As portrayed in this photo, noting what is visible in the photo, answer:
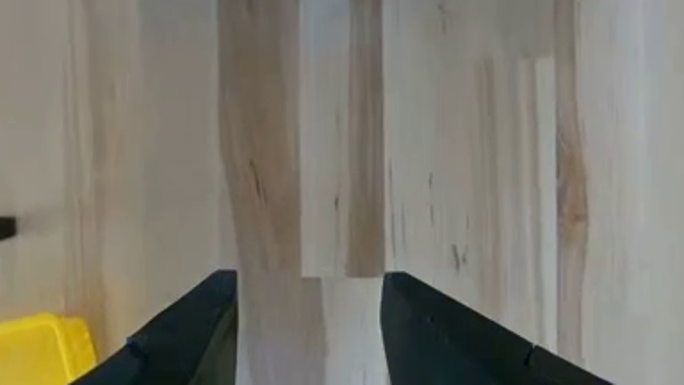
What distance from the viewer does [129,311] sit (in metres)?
0.31

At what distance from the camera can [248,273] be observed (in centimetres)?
31.1

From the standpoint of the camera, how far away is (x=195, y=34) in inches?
12.24

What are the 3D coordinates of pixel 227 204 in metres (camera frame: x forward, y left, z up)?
(0.311, 0.063, -0.006)

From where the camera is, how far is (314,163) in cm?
31.3

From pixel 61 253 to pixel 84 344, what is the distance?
5.2 centimetres

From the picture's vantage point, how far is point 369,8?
0.32 meters

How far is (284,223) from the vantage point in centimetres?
31.2

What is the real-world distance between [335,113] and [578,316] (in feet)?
0.55

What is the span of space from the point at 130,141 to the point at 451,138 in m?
0.17

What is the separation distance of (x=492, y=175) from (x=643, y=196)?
3.09 inches

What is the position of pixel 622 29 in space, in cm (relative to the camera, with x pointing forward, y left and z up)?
(32.2, -14.5, 8.5)

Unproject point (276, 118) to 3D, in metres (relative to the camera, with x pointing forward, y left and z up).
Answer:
(0.313, 0.036, 0.040)

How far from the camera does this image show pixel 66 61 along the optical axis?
307 millimetres

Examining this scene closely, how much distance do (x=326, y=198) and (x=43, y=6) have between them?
0.19m

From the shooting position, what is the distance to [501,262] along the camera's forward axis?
318 mm

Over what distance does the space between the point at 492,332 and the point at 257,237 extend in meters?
0.24

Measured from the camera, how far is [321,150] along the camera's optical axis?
31.4cm
